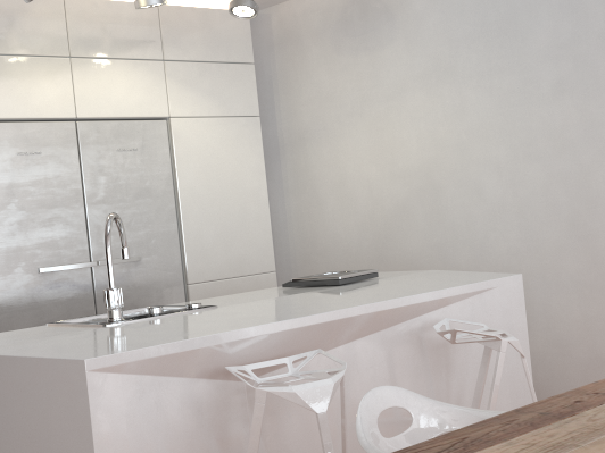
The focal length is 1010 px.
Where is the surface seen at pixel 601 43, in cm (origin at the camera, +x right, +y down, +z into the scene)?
(134, -82, 451)

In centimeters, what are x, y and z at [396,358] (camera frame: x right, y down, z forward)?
(36, 51, 385)

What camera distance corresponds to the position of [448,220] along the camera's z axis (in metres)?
5.25

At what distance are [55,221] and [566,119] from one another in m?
2.52

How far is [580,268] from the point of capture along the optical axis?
4.68 meters

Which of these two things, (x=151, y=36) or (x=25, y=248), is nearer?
(x=25, y=248)

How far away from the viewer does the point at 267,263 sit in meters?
5.88

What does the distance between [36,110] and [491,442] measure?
11.7 feet

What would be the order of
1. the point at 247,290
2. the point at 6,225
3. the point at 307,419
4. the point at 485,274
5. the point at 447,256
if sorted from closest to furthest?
1. the point at 307,419
2. the point at 485,274
3. the point at 6,225
4. the point at 447,256
5. the point at 247,290

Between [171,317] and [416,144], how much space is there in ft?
7.08

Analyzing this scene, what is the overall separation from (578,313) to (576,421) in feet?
8.96

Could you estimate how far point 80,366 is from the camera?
2925mm

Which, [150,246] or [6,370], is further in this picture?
[150,246]

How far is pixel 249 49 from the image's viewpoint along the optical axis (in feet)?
19.3

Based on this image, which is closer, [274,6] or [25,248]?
[25,248]

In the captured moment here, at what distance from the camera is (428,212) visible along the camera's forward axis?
5349 millimetres

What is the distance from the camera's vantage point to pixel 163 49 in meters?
5.49

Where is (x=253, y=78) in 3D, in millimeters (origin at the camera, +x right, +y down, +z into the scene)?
(-288, -862, 5895)

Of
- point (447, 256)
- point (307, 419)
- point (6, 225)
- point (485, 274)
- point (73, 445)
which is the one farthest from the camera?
point (447, 256)

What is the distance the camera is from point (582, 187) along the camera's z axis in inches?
183

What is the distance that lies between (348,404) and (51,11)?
2.61 m

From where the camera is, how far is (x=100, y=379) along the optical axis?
295 cm

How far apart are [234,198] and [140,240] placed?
2.20 feet
